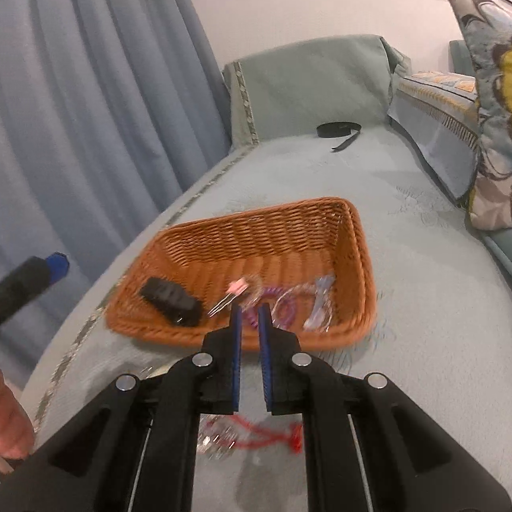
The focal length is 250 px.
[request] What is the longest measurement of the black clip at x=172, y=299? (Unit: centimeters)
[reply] 7.4 cm
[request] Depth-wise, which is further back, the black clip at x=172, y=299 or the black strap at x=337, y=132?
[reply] the black strap
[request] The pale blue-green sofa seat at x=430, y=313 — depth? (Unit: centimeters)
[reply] 19.6 cm
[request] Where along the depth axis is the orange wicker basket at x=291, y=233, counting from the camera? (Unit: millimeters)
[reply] 310 mm
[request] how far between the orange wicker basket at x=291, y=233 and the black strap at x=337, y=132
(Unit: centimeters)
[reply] 70.8 cm
